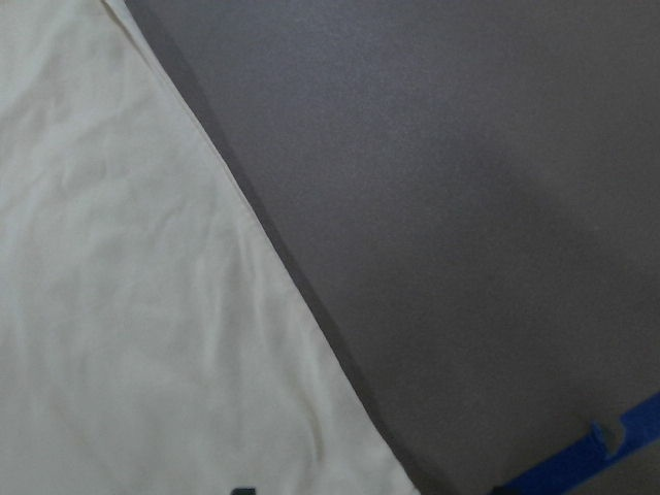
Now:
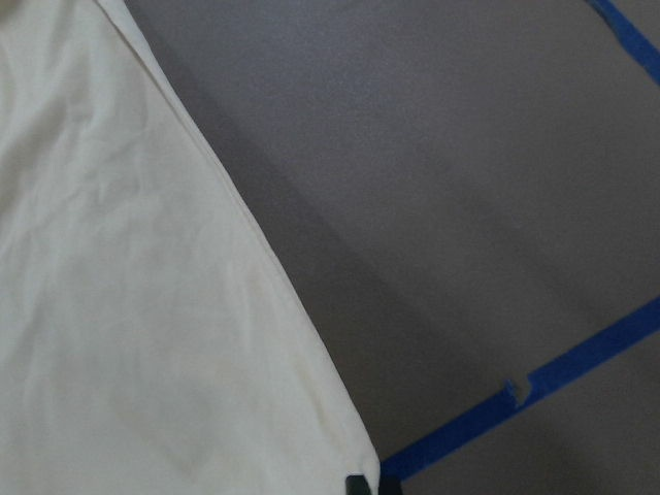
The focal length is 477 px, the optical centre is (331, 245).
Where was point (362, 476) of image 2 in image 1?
out of view
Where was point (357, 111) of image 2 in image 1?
[392, 97]
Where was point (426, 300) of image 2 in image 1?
[483, 319]
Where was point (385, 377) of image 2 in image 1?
[433, 417]
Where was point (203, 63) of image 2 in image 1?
[216, 50]
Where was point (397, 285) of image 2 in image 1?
[446, 300]
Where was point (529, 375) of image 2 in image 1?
[622, 417]
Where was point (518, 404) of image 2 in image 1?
[609, 454]
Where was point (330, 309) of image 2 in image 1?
[363, 330]
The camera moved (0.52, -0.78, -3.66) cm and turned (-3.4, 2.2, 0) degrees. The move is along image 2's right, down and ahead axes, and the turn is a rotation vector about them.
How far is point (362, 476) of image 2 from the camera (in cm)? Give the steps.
Same point in image 1: out of view, so can't triangulate
Estimated depth ~ 14.6 cm
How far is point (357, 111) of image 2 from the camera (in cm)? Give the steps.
Same point in image 1: (392, 97)
Lens distortion: small
With the camera's turn undone = (392, 97) rotated by (3.4, -2.2, 0) degrees = (375, 66)
Shift in y = 66 - 111 = -45 px
Pixels from centre = 66 - 245 = -179 px
Depth = (focal length * move down - pixels from centre * move ahead) / shift = (477 * (-0.78) - (-179) * (-3.66)) / (-45) = (-372.06 - 655.14) / (-45) = -1027.2 / (-45) = 22.8 cm
